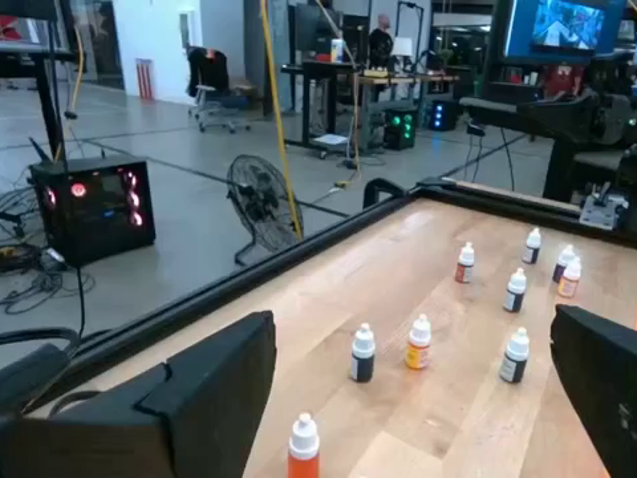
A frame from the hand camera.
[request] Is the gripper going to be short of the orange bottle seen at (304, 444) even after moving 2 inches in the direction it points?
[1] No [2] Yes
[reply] [2]
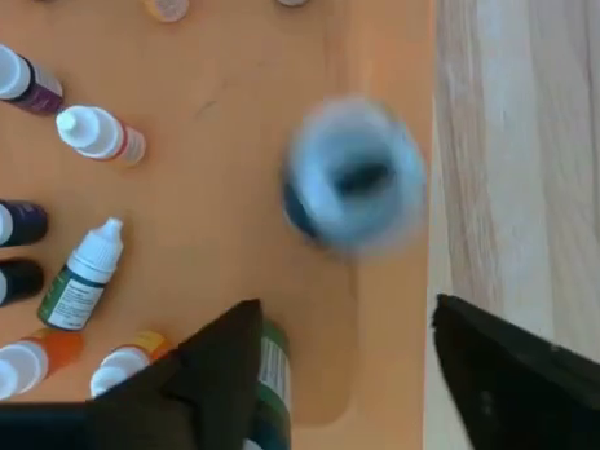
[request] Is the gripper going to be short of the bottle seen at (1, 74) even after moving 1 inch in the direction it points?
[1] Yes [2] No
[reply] [1]
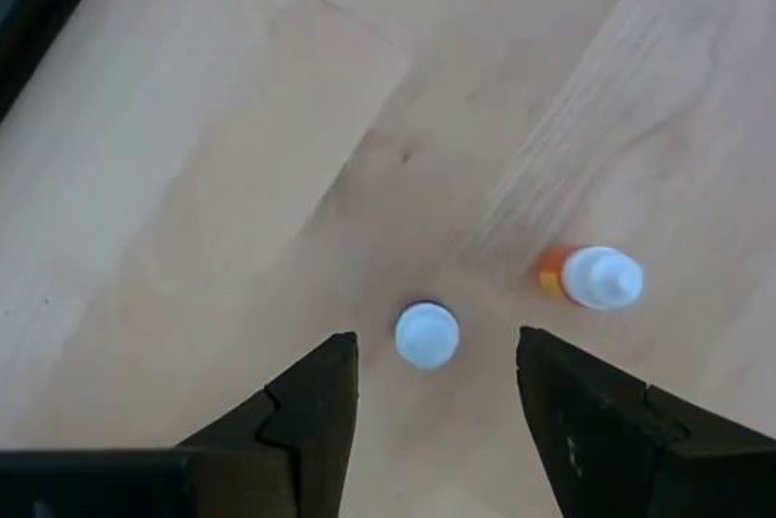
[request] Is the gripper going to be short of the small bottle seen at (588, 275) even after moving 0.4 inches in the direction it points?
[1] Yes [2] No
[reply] [1]
